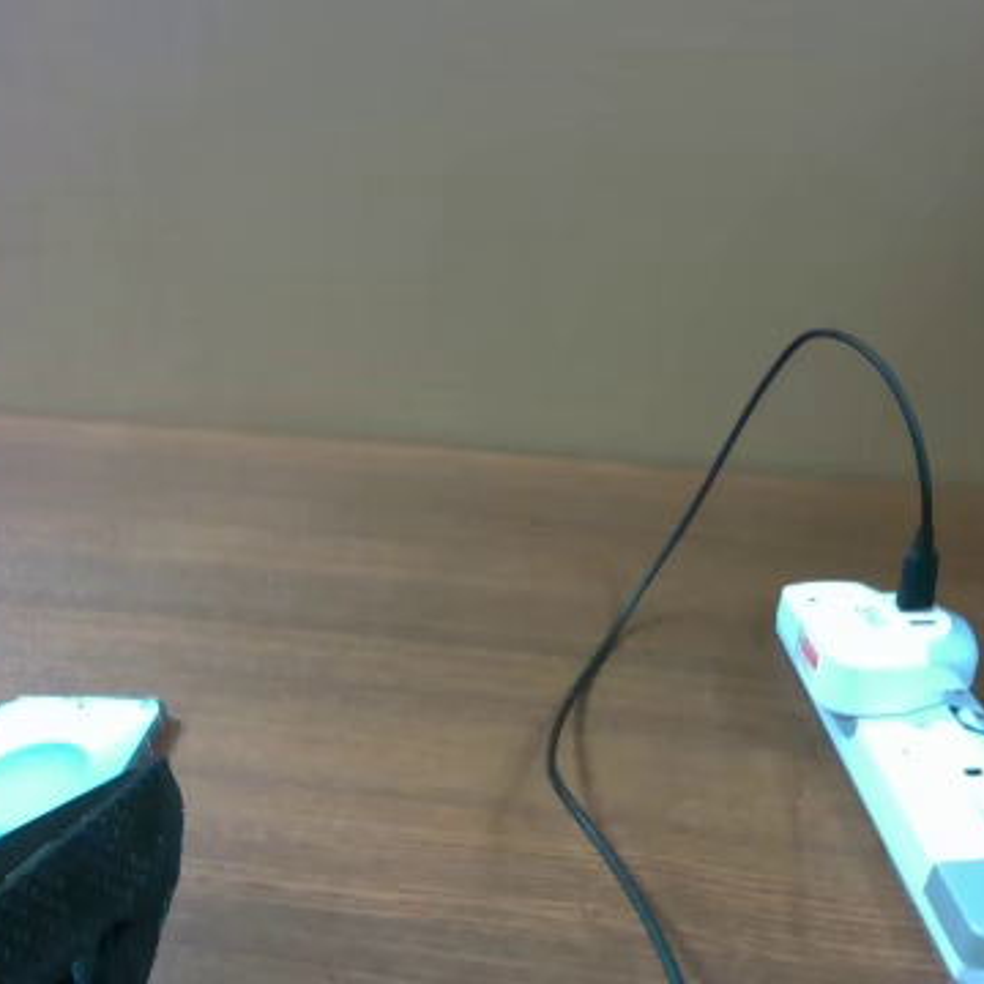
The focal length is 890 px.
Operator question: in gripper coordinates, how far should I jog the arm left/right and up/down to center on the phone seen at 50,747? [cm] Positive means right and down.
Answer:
(-21.6, 16.0)
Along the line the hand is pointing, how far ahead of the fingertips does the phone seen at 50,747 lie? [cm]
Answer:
19.3
